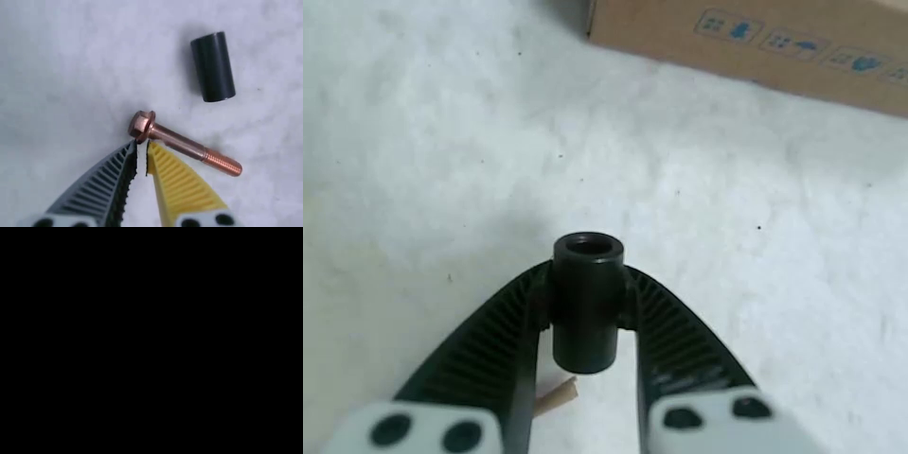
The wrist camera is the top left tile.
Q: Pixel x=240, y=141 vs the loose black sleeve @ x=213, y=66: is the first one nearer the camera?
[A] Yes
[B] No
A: [B]
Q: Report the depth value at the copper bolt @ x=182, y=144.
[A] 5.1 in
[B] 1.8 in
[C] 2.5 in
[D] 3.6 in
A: [A]
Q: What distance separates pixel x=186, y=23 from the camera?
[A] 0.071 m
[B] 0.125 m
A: [B]
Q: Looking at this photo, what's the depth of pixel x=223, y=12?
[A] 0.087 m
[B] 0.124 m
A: [B]
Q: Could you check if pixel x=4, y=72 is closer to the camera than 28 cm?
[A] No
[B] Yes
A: [B]
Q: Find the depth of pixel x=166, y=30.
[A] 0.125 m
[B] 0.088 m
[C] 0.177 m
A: [A]
